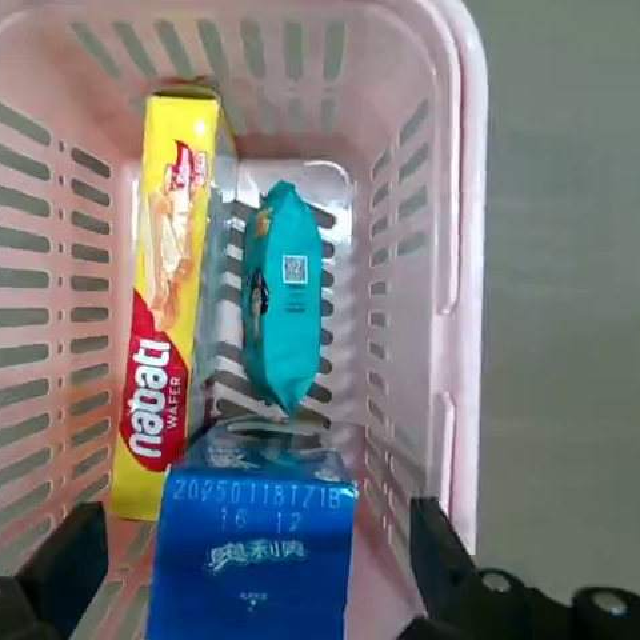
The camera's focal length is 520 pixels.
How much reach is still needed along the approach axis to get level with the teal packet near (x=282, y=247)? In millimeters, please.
Around 129 millimeters
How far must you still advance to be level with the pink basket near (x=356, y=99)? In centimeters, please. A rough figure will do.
Around 11 centimeters
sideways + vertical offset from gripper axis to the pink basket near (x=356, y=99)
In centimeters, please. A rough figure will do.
4 centimeters to the right, 15 centimeters up
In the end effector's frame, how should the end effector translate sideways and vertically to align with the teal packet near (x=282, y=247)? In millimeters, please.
3 millimeters to the right, 80 millimeters up
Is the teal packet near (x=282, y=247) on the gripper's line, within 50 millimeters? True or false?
False
